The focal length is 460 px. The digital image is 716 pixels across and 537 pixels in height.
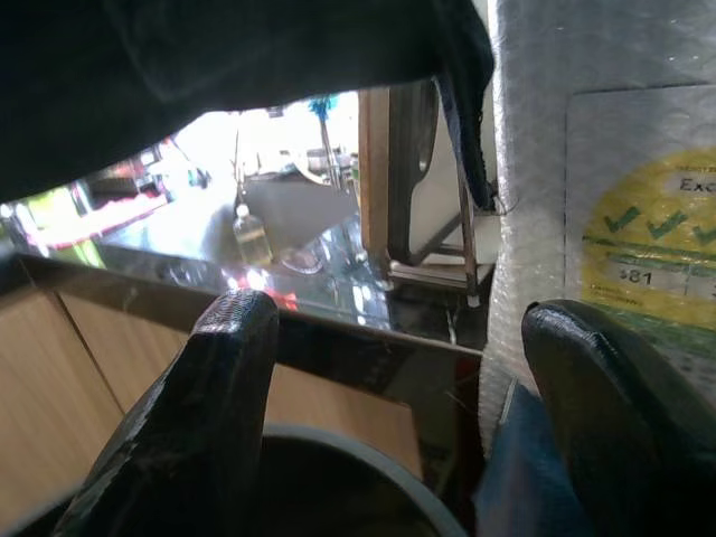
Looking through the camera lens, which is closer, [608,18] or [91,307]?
[608,18]

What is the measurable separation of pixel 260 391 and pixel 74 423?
1.274 meters

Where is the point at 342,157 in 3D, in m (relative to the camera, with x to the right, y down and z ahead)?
(-0.040, -0.230, 0.939)

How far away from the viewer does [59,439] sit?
1081 mm

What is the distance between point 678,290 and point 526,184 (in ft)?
0.235

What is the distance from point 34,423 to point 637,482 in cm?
130.0

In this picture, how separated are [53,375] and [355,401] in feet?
2.887

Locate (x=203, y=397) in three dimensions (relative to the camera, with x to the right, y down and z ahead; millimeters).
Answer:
(-22, 18, 62)

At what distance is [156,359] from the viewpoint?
0.886 metres

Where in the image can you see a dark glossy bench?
[336, 297]

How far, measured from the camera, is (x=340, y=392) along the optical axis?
571 mm

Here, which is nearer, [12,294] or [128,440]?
[128,440]

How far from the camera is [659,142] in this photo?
0.508 feet

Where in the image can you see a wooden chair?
(418, 190)

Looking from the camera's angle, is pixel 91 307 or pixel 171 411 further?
pixel 91 307

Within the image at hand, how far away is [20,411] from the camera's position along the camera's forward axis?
101.2cm

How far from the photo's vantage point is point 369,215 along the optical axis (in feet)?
1.355

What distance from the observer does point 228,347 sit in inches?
2.84

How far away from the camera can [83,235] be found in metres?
1.016
